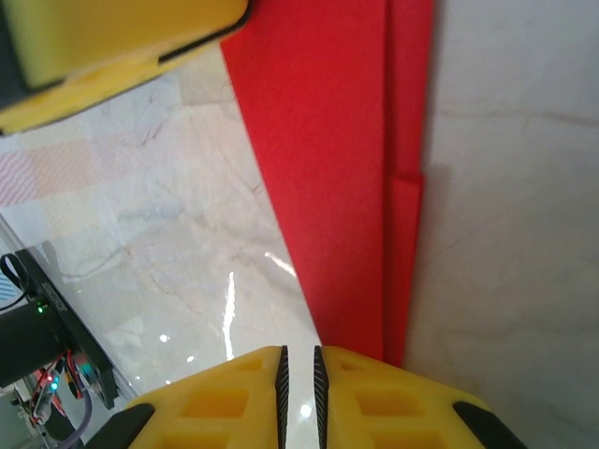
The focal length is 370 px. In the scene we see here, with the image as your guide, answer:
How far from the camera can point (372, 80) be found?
63mm

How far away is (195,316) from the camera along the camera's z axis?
151 millimetres

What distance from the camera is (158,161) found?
0.126m

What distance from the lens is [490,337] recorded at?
66mm

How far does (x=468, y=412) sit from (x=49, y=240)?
0.332 meters

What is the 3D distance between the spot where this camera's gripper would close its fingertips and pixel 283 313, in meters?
0.018

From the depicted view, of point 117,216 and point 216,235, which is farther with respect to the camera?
point 117,216

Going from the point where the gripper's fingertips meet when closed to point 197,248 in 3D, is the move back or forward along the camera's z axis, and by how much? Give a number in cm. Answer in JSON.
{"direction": "forward", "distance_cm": 3.6}

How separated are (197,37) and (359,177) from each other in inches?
1.52

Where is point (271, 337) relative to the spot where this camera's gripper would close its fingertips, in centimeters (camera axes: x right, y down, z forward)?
(-0.9, 0.0, 2.4)

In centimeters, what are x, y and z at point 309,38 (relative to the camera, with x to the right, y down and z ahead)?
(0.3, -3.5, 6.8)

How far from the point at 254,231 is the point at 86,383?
0.376 metres

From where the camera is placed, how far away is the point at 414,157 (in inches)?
2.49

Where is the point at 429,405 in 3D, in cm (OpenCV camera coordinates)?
(2.2, 3.0, 6.1)

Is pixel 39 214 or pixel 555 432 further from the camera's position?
pixel 39 214

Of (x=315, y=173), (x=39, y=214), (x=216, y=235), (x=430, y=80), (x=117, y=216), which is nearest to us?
(x=430, y=80)

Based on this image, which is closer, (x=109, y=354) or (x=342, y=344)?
(x=342, y=344)

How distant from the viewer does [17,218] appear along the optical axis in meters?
0.370

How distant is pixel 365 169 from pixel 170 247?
9.8 cm

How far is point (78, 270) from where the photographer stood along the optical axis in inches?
10.45

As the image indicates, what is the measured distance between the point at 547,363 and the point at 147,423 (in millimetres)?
66

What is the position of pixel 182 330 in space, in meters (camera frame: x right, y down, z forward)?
(-0.051, 0.047, 0.166)

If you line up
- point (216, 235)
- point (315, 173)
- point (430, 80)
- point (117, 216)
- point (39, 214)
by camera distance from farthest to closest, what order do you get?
1. point (39, 214)
2. point (117, 216)
3. point (216, 235)
4. point (315, 173)
5. point (430, 80)

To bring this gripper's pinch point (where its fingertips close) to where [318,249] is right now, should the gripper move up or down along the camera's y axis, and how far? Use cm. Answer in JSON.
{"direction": "up", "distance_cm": 3.0}

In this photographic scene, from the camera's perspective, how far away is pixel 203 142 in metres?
0.104

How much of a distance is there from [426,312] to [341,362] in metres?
0.021

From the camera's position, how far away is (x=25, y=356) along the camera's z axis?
1.058ft
